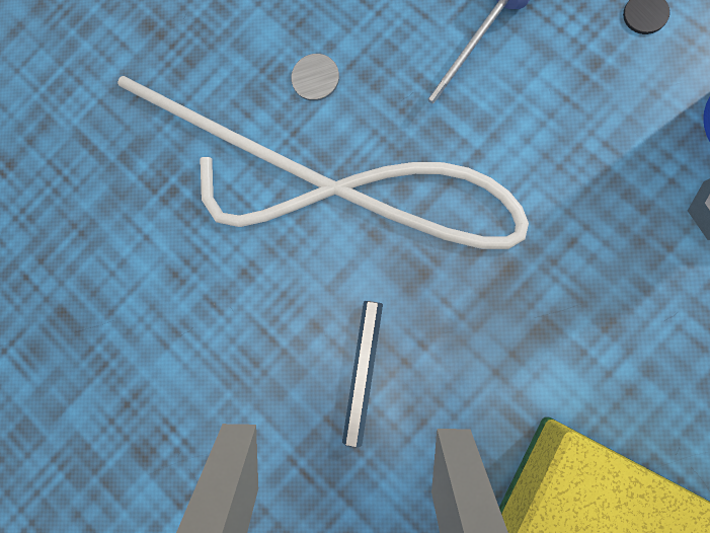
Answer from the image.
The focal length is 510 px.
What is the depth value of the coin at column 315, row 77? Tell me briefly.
I'd estimate 0.243 meters.
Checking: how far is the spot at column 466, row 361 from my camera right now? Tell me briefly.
Roughly 0.221 meters.
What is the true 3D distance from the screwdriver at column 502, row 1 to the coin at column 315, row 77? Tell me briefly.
About 0.091 meters.
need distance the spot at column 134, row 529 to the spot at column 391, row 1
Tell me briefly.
Around 0.274 meters.
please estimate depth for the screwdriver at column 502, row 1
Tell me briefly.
That's 0.227 meters.
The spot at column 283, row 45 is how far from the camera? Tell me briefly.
Close to 0.249 meters.
